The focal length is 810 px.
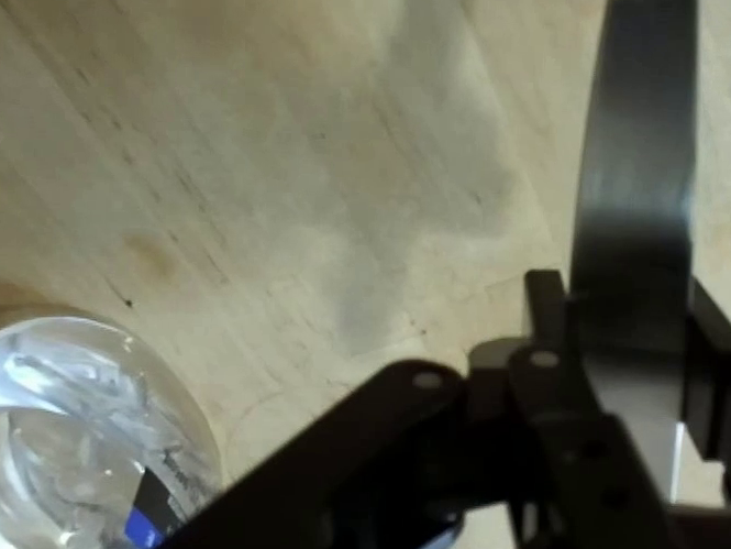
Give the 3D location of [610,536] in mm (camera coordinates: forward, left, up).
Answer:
(80, -25, -26)

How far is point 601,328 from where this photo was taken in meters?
0.135

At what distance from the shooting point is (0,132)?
7.98 inches

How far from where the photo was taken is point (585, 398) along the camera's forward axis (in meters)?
0.113

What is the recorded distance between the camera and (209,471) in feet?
0.813

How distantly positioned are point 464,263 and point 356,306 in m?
0.033

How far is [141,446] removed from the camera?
0.717 ft

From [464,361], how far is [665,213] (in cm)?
12.0

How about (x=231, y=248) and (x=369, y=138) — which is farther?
(x=231, y=248)

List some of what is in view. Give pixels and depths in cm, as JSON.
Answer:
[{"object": "knife", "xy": [642, 105], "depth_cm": 12.5}]

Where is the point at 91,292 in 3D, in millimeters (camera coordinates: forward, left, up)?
(230, 73, -4)

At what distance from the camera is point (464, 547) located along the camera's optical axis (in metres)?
0.293

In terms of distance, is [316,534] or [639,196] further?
[639,196]

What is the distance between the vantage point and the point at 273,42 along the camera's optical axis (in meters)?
0.186

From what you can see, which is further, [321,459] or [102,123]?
[102,123]

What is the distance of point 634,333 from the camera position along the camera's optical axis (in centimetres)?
13.5

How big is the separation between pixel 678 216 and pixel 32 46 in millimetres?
146

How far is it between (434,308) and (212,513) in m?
0.139
